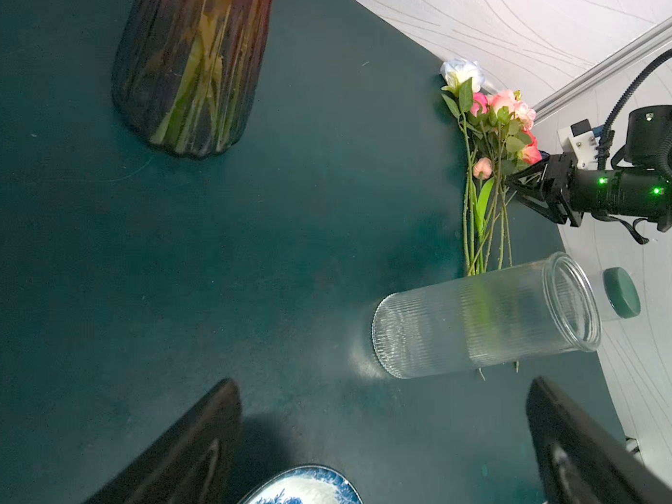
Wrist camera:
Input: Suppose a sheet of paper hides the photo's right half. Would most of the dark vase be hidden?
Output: no
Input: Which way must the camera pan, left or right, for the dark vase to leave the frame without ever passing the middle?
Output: right
